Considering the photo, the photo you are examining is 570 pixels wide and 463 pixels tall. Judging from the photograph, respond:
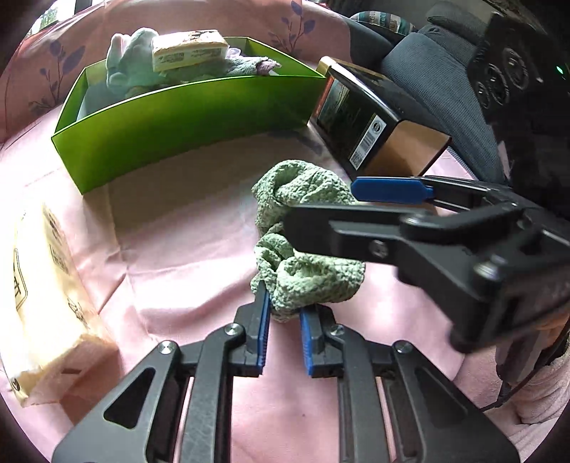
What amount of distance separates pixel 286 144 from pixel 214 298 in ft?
0.566

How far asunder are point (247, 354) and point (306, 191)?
8.8 centimetres

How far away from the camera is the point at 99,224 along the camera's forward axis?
124 millimetres

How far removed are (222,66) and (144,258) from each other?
0.582 ft

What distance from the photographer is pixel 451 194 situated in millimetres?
104

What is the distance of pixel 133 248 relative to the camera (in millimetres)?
125

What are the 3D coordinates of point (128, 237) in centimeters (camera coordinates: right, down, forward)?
(-11.3, 0.3, 12.8)

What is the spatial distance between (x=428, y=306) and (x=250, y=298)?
0.506 feet

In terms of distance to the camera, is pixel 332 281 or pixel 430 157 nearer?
pixel 332 281

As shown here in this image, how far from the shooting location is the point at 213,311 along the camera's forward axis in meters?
0.121

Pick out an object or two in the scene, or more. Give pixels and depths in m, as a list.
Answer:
- green box (177, 121): 0.148 m
- pink bedsheet (198, 249): 0.139 m
- green knitted sock (313, 281): 0.087 m

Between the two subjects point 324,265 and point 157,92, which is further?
point 157,92

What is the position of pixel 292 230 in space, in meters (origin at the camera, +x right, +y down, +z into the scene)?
(0.002, -0.001, 0.079)

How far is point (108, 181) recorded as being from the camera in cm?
14.2

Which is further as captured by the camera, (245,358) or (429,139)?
(429,139)

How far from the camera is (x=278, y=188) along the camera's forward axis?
12.9cm

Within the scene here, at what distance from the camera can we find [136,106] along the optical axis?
0.110 meters

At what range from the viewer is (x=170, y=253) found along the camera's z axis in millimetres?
132
